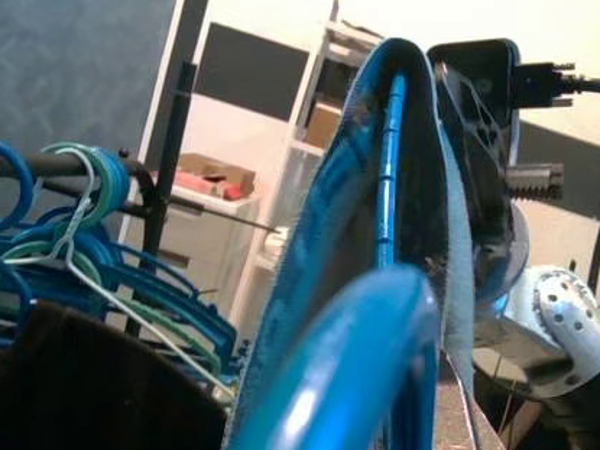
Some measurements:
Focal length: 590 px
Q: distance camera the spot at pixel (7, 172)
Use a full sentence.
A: The distance between the lens and the spot at pixel (7, 172) is 13.9 in.
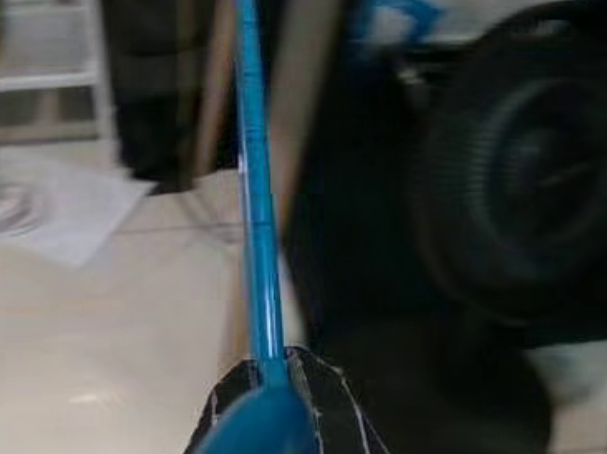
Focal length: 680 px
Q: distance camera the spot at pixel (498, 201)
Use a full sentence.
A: The distance between the lens and the spot at pixel (498, 201) is 28.3 in.
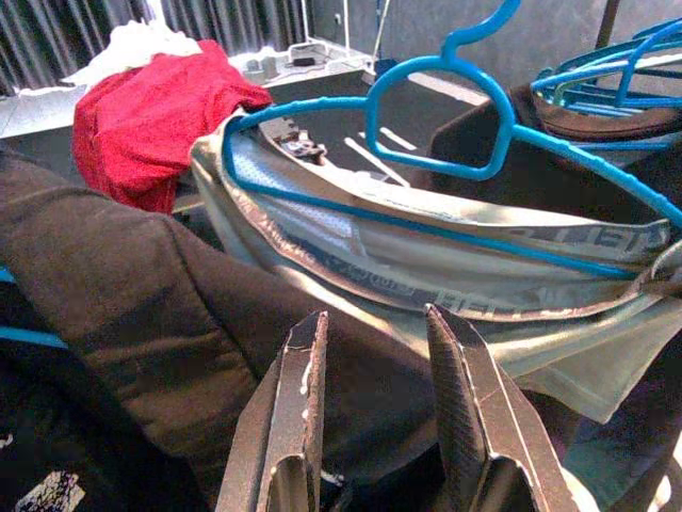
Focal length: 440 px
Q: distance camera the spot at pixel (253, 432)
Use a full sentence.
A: The distance between the lens and the spot at pixel (253, 432) is 2.9 in.
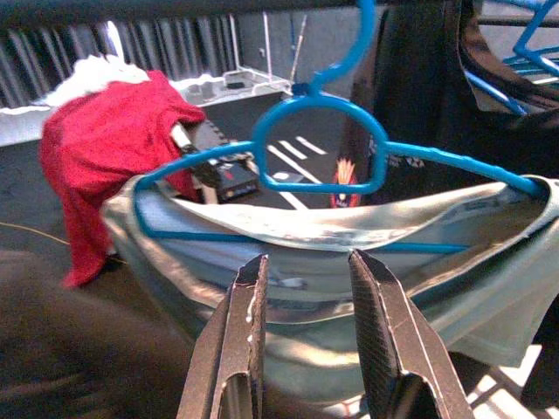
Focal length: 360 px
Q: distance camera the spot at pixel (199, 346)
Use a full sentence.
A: The distance between the lens and the spot at pixel (199, 346) is 2.9 in.
